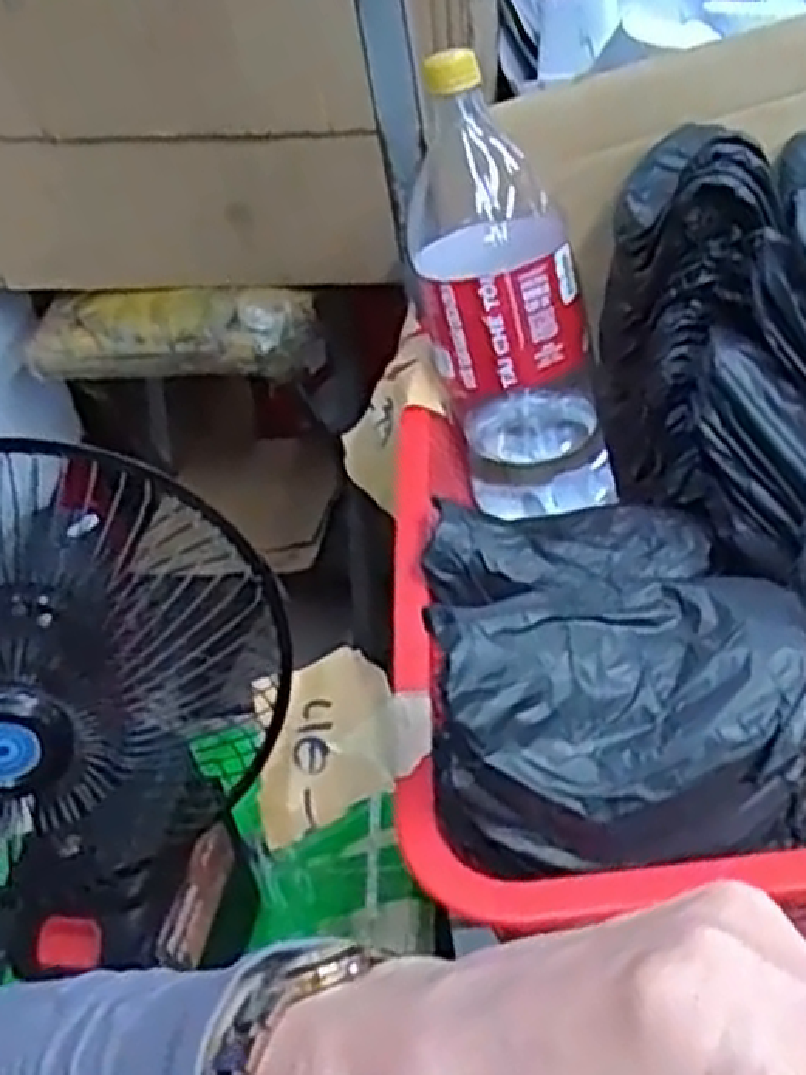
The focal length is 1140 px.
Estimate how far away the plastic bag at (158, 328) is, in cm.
123.6
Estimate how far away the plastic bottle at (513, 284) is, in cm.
69.7
